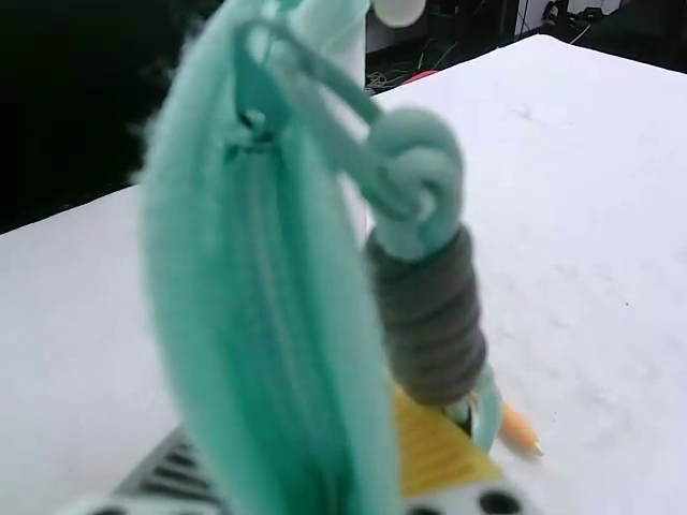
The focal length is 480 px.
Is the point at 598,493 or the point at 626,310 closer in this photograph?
the point at 598,493

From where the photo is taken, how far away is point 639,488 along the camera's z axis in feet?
0.742

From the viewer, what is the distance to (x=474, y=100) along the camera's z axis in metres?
0.559

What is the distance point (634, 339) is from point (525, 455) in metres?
0.109

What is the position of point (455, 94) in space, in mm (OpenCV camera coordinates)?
(132, -193, 572)

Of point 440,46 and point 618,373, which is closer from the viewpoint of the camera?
point 618,373

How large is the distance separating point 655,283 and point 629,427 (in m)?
0.119

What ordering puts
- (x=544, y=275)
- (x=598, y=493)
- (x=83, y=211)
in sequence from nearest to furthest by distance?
(x=598, y=493)
(x=544, y=275)
(x=83, y=211)

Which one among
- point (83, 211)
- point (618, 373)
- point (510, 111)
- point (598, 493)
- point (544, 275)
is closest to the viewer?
point (598, 493)

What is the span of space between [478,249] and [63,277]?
1.012ft

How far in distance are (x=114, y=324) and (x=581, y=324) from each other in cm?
30.2

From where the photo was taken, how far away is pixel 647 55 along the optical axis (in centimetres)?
140.5

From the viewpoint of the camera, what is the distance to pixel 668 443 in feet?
0.792

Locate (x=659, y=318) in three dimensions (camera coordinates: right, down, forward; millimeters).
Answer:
(197, 37, 303)

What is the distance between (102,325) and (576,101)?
20.46 inches

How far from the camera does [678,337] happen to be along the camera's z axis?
0.951 ft

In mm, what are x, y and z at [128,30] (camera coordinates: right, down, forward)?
(-222, -236, 503)

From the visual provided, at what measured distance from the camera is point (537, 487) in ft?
0.758

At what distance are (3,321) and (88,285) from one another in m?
0.056

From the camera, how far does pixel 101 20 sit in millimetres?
479

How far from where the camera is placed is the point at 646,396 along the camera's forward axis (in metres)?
0.263

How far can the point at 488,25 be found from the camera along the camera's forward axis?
1960 mm

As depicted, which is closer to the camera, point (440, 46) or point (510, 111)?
point (510, 111)
